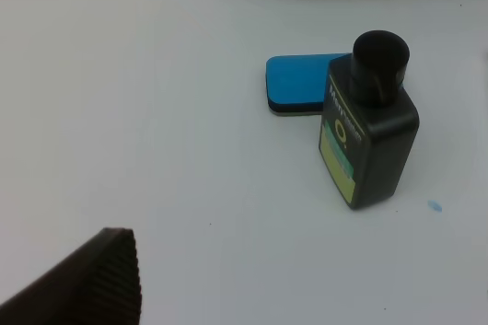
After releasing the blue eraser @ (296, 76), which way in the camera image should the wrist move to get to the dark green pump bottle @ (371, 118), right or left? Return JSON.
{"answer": "right"}
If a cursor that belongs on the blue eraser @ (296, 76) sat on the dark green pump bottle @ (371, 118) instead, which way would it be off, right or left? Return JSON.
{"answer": "right"}
